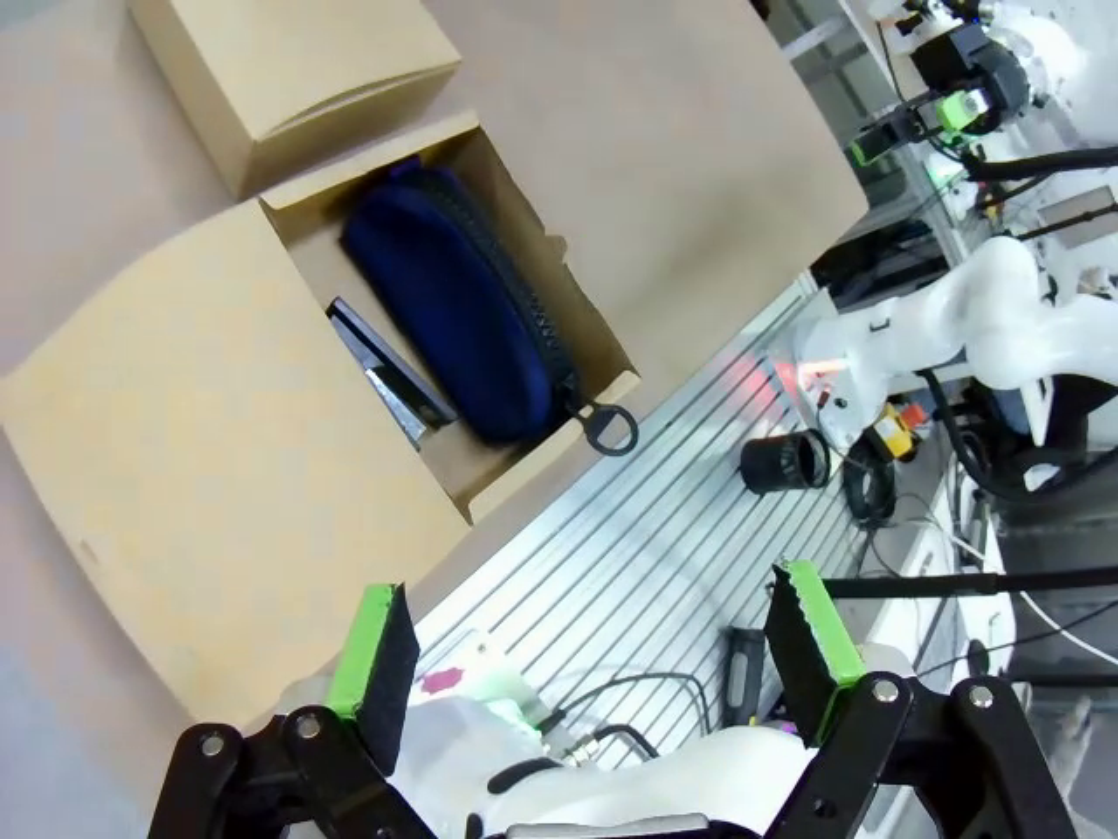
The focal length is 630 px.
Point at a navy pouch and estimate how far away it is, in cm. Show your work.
Position in the image: (421, 243)
Opposite edges: (377, 185), (555, 427)
Size in pixels = √((555 - 377)² + (427 - 185)²) = 300 px
Actual size ≈ 21.5 cm
Distance from the camera = focal length × actual size / size in pixels = 630 × 21.5 / 300 = 45.1 cm
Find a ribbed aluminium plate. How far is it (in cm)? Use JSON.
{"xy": [626, 581], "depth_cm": 72.9}
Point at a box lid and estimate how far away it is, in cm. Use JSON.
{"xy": [285, 60], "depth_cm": 34.5}
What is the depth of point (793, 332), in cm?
97.6
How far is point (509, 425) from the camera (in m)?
0.455
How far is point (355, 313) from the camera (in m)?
0.442
